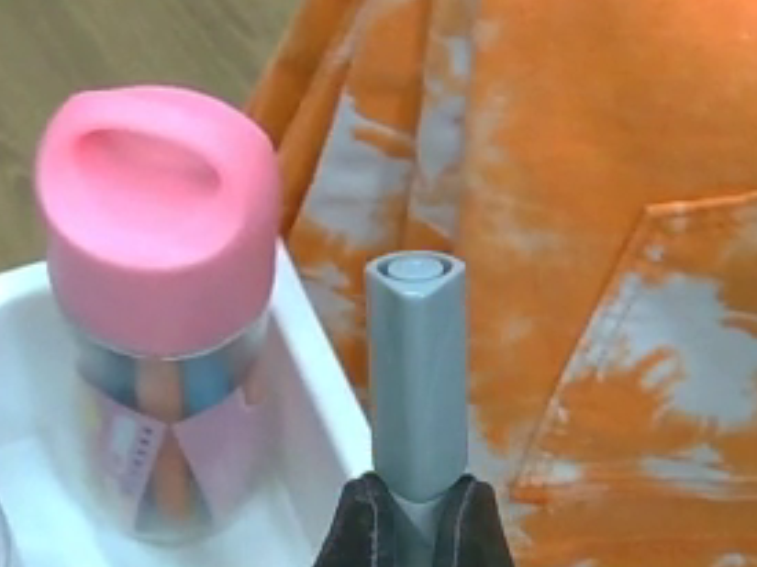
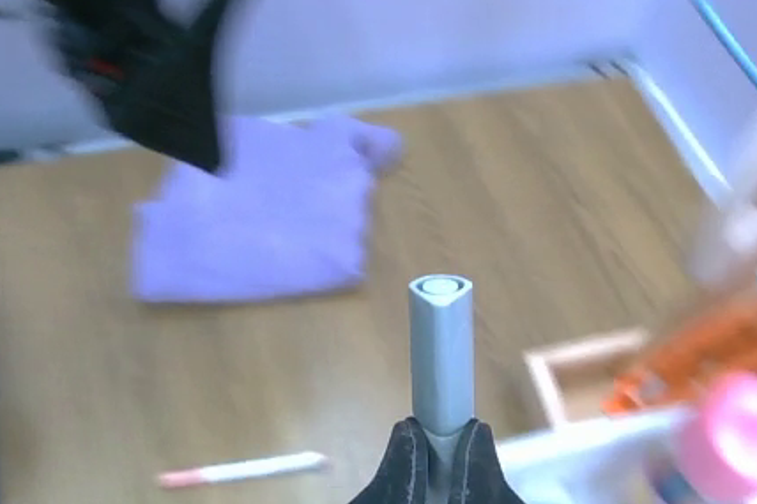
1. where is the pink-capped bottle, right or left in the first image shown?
Left
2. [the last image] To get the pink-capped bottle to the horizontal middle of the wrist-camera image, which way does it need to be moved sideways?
Left
